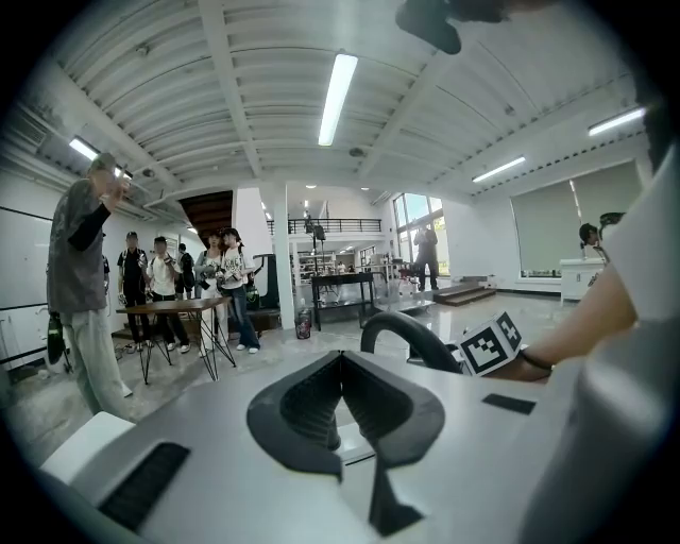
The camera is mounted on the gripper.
camera-to-surface at 220,214 distance: 306 centimeters
distance from camera to the surface at 318,148: 219 centimeters
sensor-to-surface at 340,159 distance: 255 centimeters
the surface at 208,167 depth: 206 centimeters
the surface at 446,227 vs the surface at 472,352 farther: the surface at 446,227
camera depth of the surface at 375,209: 512 centimeters
the surface at 208,167 → the surface at 220,214 length: 120 centimeters
